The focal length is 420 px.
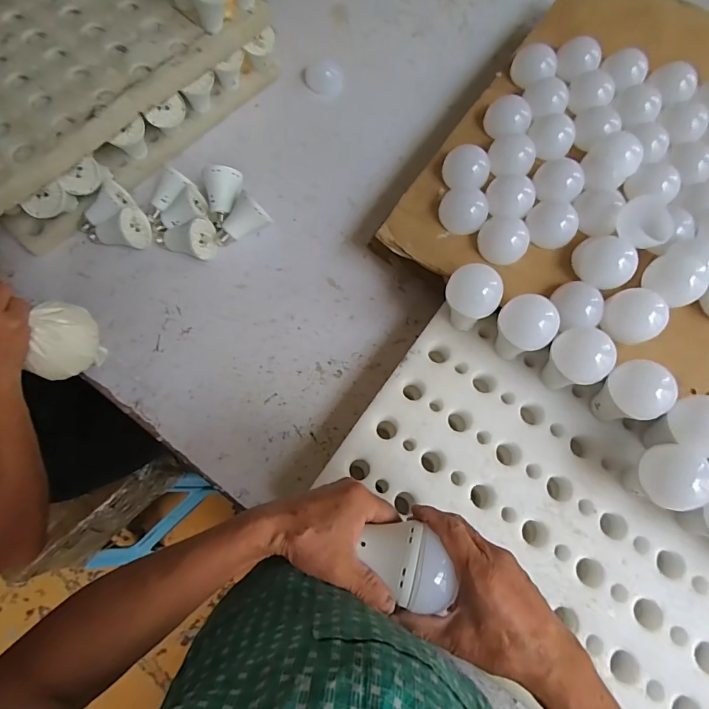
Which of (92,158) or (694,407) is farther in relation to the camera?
(92,158)

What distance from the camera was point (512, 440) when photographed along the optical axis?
52.6 centimetres

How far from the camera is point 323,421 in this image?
617 millimetres

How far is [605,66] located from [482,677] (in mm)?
885

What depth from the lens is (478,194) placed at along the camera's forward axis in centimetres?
57.9

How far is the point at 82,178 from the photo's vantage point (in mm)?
677

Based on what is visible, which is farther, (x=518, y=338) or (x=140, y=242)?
(x=140, y=242)

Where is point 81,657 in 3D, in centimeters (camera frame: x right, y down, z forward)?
(-18.7, 20.8, 28.9)

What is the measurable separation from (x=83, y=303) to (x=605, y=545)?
2.647ft

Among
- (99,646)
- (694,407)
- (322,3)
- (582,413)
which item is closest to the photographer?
(99,646)

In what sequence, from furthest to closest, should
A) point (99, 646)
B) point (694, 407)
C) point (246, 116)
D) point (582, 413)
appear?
point (246, 116)
point (582, 413)
point (694, 407)
point (99, 646)

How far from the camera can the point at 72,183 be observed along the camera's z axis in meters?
0.67

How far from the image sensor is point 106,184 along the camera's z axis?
2.271 feet

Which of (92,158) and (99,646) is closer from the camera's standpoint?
(99,646)

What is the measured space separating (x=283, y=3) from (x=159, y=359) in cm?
78.4

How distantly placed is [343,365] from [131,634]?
0.41m

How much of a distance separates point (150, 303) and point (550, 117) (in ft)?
2.19

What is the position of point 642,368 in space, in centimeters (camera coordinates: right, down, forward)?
(32.5, 1.5, 47.6)

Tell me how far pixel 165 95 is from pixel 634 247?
0.74m

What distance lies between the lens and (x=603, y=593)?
47.3cm

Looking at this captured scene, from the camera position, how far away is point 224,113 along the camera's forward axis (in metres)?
0.79

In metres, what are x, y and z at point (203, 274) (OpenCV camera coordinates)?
(-0.247, -0.131, 0.691)

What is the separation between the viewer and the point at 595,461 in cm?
52.4
